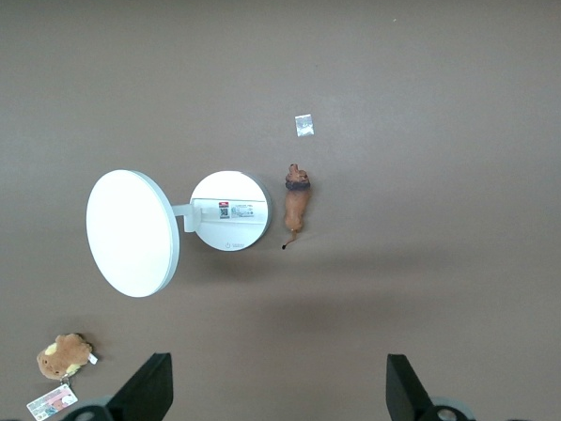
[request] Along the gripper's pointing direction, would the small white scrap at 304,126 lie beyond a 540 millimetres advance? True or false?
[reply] False.
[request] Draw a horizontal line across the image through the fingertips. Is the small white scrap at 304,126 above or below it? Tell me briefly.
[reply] In the image, the small white scrap at 304,126 is above the fingertips.
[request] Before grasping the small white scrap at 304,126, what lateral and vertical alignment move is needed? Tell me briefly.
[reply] Move 11 millimetres right and 174 millimetres up to align with the small white scrap at 304,126.
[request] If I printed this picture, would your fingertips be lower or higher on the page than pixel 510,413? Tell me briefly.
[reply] In the picture, the fingertips appear higher than pixel 510,413.
